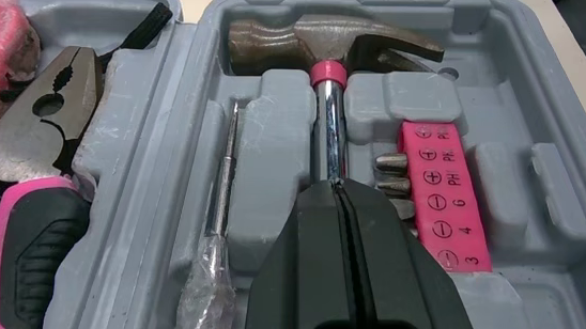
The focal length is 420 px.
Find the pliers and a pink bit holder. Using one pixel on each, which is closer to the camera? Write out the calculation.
Pliers: at (42, 110), depth ≈ 12.8 cm
Pink bit holder: at (442, 189), depth ≈ 10.5 cm
Compare the depths: 10.5 < 12.8
Closer to the camera: pink bit holder
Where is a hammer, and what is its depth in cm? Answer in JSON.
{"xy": [327, 41], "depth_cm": 14.3}
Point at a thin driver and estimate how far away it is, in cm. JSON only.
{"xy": [216, 254], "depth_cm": 9.9}
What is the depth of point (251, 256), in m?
0.101
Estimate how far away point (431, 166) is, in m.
0.109
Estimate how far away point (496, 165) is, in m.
0.111
